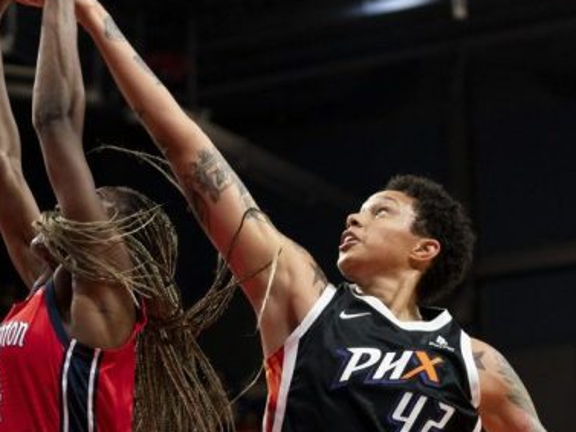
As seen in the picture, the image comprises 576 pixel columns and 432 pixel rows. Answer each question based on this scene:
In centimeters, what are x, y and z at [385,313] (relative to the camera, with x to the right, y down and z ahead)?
(24, 24, 490)

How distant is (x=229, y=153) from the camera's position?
2030cm

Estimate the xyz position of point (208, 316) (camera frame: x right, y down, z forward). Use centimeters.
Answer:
(-22, 27, 534)

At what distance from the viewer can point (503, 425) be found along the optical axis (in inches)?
199

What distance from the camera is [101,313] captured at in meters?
5.11

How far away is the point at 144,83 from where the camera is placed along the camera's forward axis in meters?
4.83

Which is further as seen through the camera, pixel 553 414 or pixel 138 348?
pixel 553 414

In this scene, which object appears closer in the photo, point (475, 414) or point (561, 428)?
point (475, 414)

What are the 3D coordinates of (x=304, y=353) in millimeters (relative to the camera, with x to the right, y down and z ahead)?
(41, 333, 4767)

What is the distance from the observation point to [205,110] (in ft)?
64.7

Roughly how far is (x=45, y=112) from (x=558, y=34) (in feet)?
55.1

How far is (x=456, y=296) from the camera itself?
2146 centimetres

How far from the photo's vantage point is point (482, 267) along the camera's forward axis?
72.1ft

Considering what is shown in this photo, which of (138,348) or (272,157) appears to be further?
(272,157)

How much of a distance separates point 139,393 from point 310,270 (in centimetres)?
87

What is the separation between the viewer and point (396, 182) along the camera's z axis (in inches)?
207

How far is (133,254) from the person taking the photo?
5.16 m

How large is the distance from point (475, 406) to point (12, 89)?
13.9 meters

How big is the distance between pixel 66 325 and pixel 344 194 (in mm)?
17262

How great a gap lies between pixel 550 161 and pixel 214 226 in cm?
1733

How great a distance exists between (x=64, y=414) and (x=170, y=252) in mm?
571
